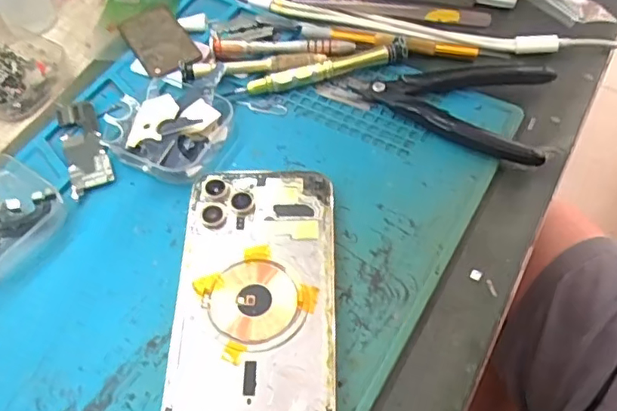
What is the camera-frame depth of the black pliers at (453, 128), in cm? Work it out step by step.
Edges: (357, 91), (545, 160)
True size across the view ≈ 12.2 cm
Size in pixels = sqrt((545 - 357)^2 + (160 - 91)^2) = 200 px
Focal length ≈ 550 px
Depth = focal length * true size / size in pixels = 550 * 12.2 / 200 = 33.5 cm
